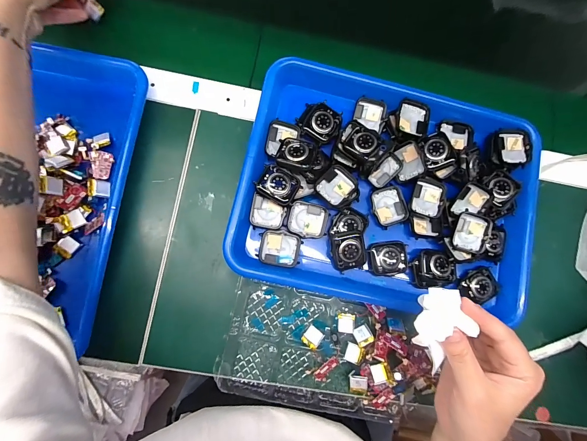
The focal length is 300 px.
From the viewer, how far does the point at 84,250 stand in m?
0.328

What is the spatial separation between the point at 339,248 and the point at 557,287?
287mm

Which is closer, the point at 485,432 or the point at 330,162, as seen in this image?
the point at 485,432

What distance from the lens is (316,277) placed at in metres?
0.333

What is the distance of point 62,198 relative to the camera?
1.027 ft

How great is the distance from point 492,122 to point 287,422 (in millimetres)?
405

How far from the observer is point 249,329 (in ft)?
1.087

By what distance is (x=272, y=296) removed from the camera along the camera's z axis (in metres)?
0.340

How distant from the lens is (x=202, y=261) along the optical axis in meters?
0.339

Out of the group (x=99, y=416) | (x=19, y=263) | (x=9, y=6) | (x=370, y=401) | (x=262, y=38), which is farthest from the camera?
(x=99, y=416)

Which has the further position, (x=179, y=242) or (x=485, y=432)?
(x=179, y=242)

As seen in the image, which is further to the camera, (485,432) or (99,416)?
(99,416)

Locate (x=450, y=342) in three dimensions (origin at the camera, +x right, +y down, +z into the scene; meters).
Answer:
(0.124, 0.096, 0.237)

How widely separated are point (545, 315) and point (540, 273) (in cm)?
5.2

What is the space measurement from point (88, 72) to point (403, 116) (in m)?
0.351

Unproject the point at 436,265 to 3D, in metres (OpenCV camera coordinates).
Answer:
(0.156, 0.049, 0.329)

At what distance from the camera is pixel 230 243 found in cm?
30.7

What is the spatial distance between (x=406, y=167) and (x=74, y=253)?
0.379 meters

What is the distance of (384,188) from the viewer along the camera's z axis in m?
0.345

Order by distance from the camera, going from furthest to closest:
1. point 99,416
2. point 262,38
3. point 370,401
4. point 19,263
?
point 99,416, point 262,38, point 370,401, point 19,263

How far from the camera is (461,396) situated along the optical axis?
23.5 cm

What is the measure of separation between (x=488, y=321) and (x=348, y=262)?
13.6 centimetres

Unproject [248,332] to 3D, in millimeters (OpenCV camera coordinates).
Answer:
(-49, 123, 331)
